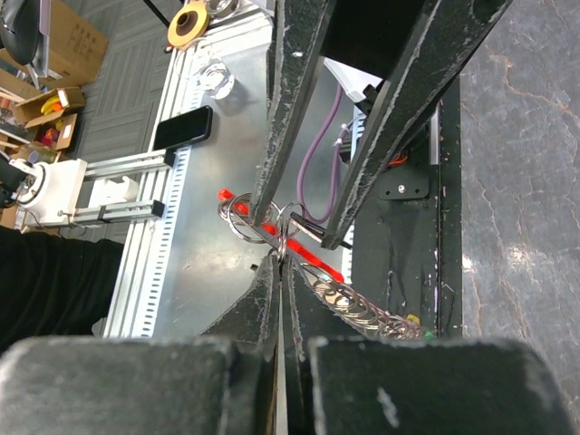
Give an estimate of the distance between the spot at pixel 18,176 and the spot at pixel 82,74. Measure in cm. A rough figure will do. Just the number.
220
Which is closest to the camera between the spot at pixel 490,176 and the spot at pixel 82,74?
spot at pixel 490,176
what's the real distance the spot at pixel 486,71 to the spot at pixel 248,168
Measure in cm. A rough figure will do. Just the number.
40
